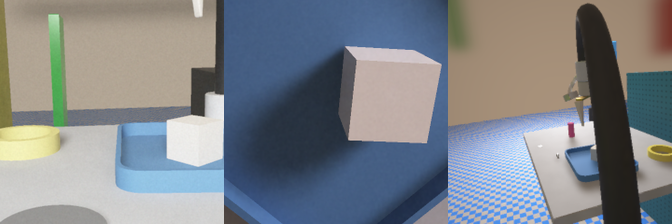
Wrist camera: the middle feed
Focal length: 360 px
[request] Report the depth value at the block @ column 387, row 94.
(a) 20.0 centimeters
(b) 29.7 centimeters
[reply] (a) 20.0 centimeters
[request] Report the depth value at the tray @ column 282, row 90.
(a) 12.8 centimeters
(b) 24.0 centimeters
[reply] (b) 24.0 centimeters
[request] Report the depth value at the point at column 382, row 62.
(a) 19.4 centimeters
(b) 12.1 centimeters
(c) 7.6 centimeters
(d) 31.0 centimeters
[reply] (a) 19.4 centimeters
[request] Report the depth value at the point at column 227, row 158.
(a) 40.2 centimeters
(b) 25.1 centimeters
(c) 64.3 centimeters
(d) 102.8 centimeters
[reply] (b) 25.1 centimeters
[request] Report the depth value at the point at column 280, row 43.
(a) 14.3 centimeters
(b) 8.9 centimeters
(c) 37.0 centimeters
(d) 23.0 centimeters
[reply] (d) 23.0 centimeters
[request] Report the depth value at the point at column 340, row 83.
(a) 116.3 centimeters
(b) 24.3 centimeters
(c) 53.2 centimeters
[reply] (b) 24.3 centimeters
